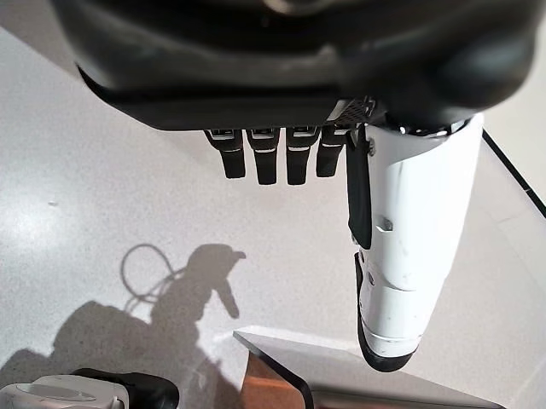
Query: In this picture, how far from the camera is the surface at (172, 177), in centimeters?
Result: The depth at the surface at (172, 177) is 64.4 cm.
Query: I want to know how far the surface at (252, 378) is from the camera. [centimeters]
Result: The camera sees the surface at (252, 378) at a depth of 53.5 cm.
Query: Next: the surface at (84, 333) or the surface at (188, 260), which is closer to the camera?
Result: Of the two, the surface at (84, 333) and the surface at (188, 260), the one nearest the camera is the surface at (84, 333).
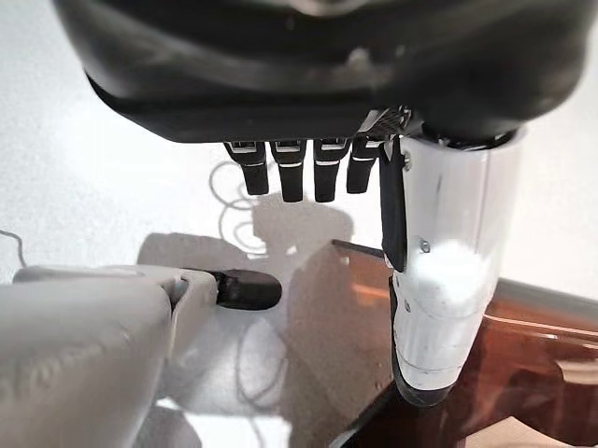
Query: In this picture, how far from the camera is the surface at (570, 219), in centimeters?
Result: The depth at the surface at (570, 219) is 65.3 cm.
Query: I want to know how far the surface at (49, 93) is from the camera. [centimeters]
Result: The camera sees the surface at (49, 93) at a depth of 49.2 cm.
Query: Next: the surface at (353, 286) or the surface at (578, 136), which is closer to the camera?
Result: Of the two, the surface at (353, 286) and the surface at (578, 136), the one nearest the camera is the surface at (353, 286).
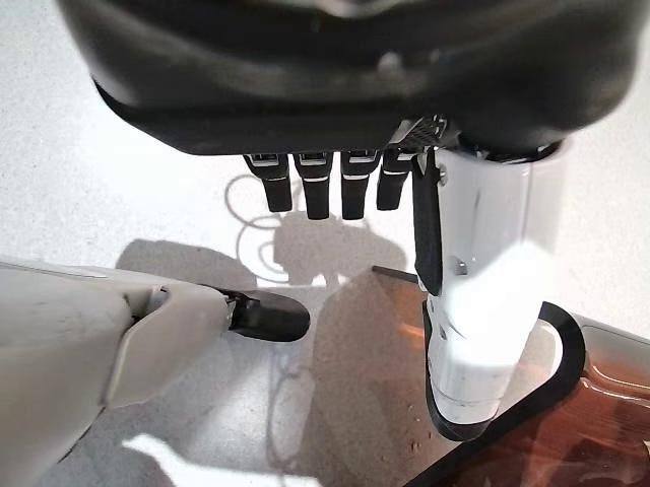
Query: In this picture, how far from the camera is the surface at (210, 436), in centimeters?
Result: The depth at the surface at (210, 436) is 42.2 cm.
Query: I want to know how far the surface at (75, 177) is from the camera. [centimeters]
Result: The camera sees the surface at (75, 177) at a depth of 44.7 cm.
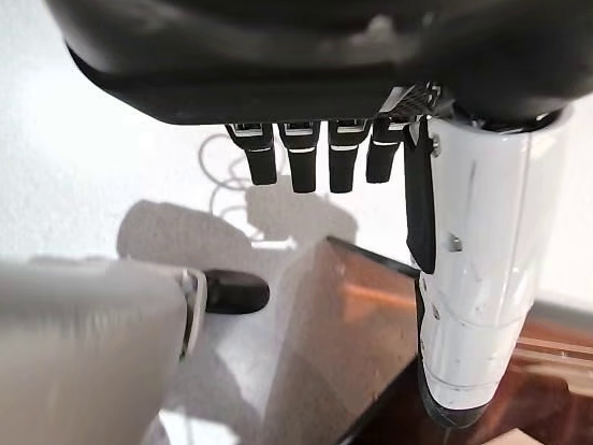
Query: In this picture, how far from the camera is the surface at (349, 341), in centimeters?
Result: The depth at the surface at (349, 341) is 54.4 cm.
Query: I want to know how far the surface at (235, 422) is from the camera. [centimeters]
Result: The camera sees the surface at (235, 422) at a depth of 50.6 cm.
